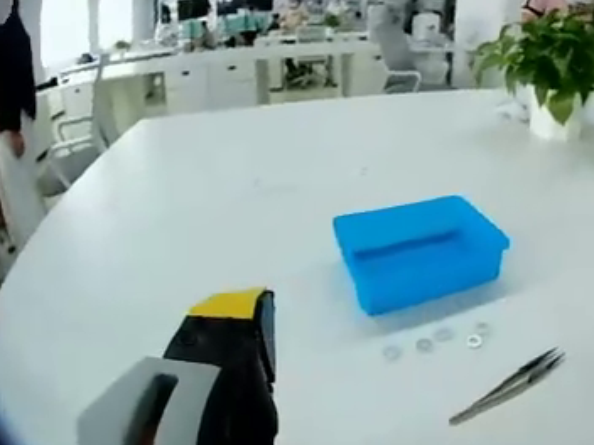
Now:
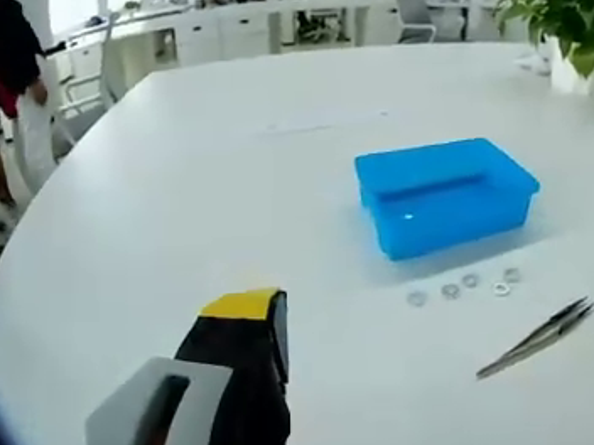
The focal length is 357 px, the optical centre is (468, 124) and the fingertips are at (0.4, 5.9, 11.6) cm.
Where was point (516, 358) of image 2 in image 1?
[487, 405]
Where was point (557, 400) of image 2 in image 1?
[527, 444]
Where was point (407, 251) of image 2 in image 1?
[384, 307]
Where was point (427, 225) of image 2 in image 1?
[403, 280]
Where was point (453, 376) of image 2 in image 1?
[426, 425]
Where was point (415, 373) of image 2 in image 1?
[392, 420]
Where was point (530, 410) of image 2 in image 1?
out of view
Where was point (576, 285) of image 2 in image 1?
[545, 337]
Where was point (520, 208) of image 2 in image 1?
[492, 263]
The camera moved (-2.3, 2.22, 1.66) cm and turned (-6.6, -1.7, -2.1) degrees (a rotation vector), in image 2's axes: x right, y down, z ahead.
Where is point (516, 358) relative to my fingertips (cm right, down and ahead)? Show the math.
Same point in image 1: (487, 405)
Lens distortion: too large to triangulate
Depth by eye ≈ 22.7 cm
Right of the camera ≈ 3.6 cm
Down from the camera ≈ 17.8 cm
From the fingertips = (right, down, depth) − fingertips = (3.6, 17.8, 22.7) − (0.4, 5.9, 11.6) = (3.2, 11.9, 11.1) cm
Between the fingers? no
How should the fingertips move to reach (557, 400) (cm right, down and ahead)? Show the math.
Same point in image 1: (527, 444)
Lens distortion: too large to triangulate
Depth by eye ≈ 19.2 cm
Right of the camera ≈ 6.3 cm
Down from the camera ≈ 19.7 cm
From the fingertips = (right, down, depth) − fingertips = (6.3, 19.7, 19.2) − (0.4, 5.9, 11.6) = (5.9, 13.8, 7.6) cm
Between the fingers? no
